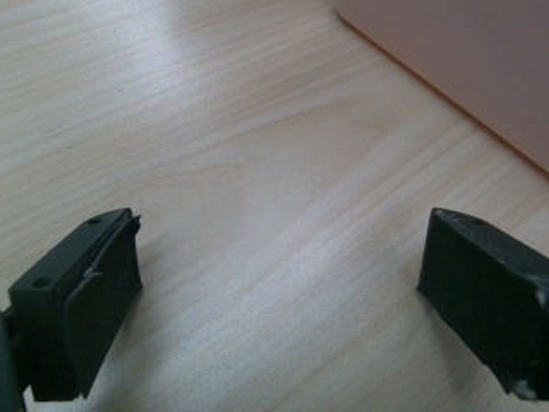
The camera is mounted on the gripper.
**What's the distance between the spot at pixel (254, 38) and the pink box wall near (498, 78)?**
3.5 inches

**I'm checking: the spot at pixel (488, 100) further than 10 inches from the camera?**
no

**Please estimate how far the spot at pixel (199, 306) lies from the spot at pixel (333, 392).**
1.6 inches

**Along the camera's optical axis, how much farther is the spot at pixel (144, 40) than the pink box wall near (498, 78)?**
1.1 inches

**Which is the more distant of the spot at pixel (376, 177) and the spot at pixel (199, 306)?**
the spot at pixel (376, 177)

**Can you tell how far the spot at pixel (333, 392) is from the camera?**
3.6 inches

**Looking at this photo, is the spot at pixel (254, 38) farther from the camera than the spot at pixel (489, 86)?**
yes

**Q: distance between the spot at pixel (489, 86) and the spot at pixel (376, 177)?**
1.8 inches

